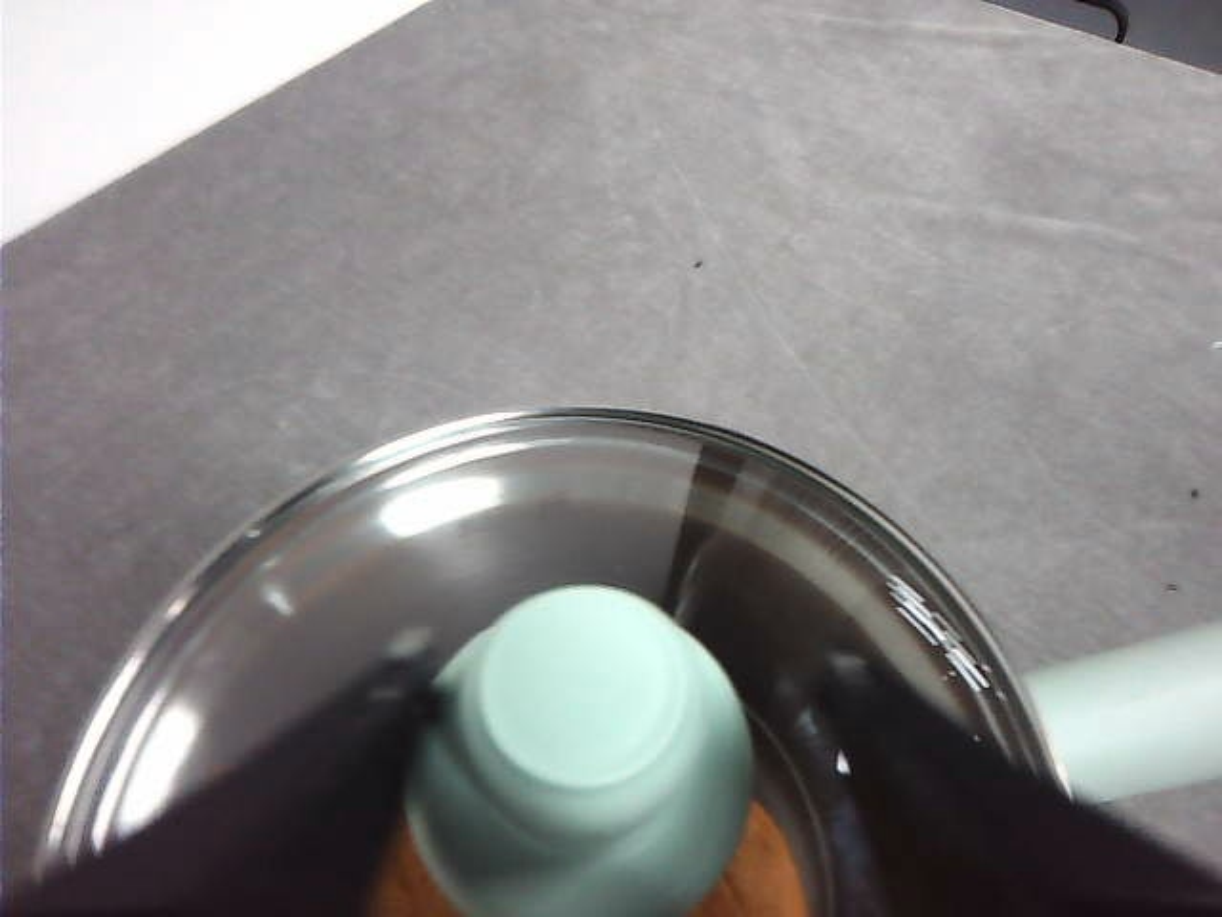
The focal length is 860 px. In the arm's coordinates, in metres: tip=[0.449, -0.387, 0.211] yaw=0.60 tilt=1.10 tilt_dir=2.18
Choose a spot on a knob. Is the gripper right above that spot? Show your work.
Knob: at (583, 736)
Spot straight below the gripper: (632, 667)
Gap right in the picture: about -0.005 m
Gap up in the picture: about -0.017 m
Picture right, in the arm's axes = (cos(yaw), sin(yaw)) = (cos(0.60), sin(0.60)) = (0.825, 0.565)
Picture up, in the arm's axes = (-sin(yaw), cos(yaw)) = (-0.565, 0.825)
Move = gap right * picture right + gap up * picture up = -0.005 * (0.825, 0.565) + (-0.017) * (-0.565, 0.825) = (0.005, -0.017) m
New position = tip + move = (0.449, -0.387) + (0.005, -0.017) = (0.454, -0.404) m
Distance to move = sqrt(0.005^2 + (-0.017)^2) = 0.018 m
Lined up (within 0.02 m)? 0.018 < 0.02, so yes
